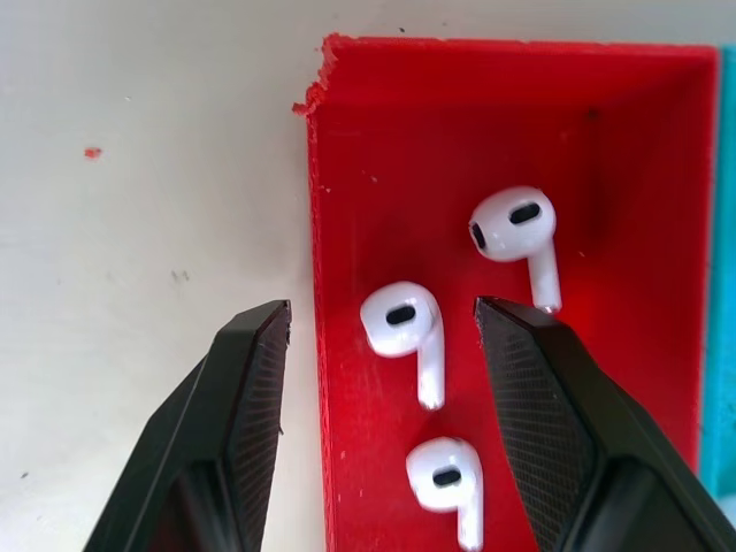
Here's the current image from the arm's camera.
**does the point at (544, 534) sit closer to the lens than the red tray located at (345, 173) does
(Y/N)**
Y

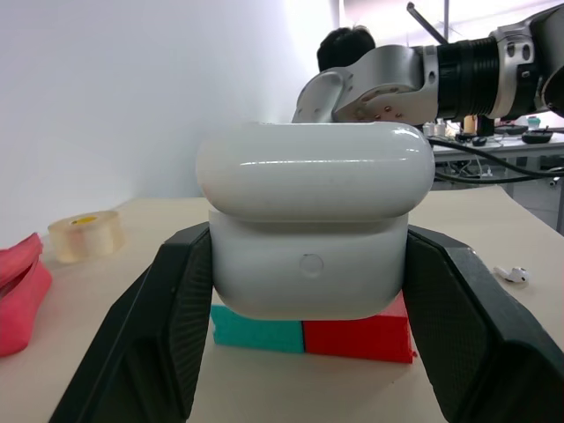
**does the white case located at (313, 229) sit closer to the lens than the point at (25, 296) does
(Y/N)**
Y

